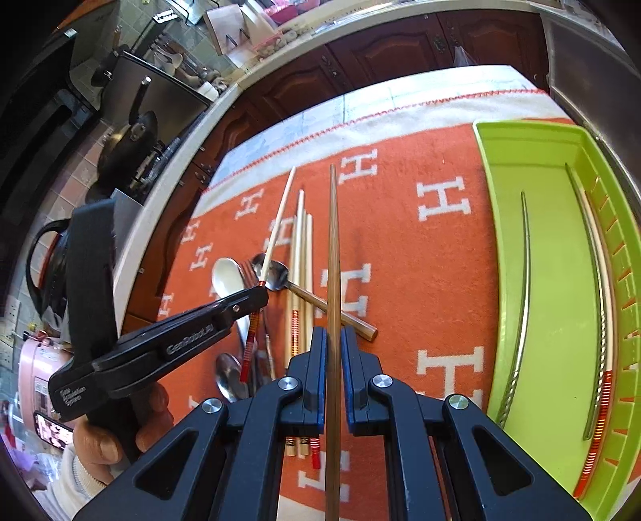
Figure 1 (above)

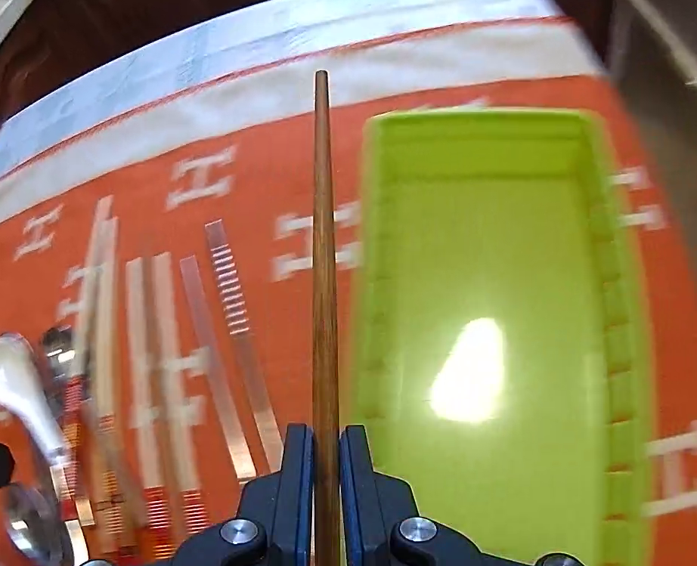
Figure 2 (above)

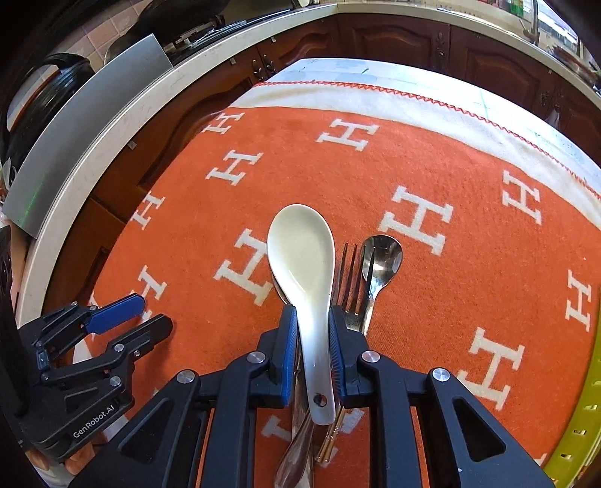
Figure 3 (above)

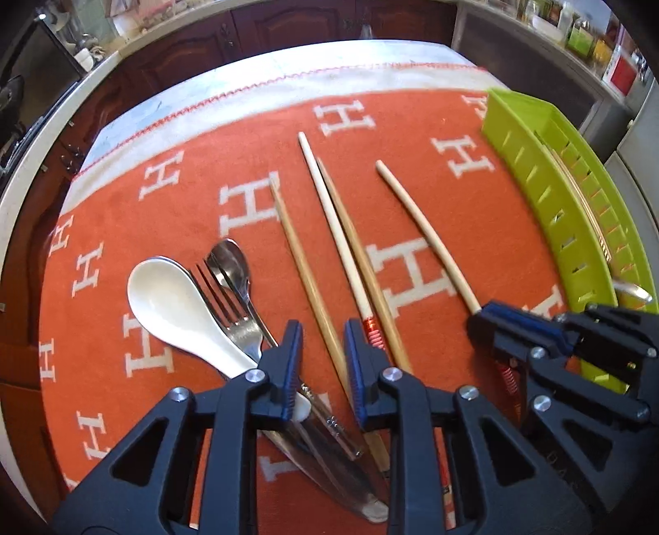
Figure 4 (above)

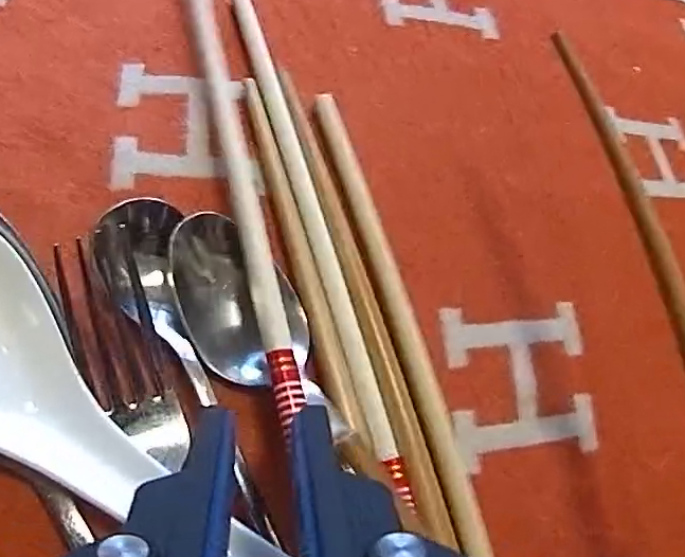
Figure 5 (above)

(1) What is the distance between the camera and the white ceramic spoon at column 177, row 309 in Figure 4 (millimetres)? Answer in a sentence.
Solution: The white ceramic spoon at column 177, row 309 in Figure 4 sits about 123 millimeters away.
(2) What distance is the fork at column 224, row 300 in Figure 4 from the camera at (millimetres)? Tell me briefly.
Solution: About 134 millimeters from the camera.
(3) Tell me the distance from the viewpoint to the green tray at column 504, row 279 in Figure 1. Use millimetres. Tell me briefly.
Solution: Looks like 102 millimeters.
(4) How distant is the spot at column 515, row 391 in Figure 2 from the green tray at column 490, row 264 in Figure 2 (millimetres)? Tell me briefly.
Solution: Somewhere around 66 millimeters.
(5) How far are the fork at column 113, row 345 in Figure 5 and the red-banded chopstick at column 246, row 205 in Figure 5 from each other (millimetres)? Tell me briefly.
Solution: About 47 millimeters apart.
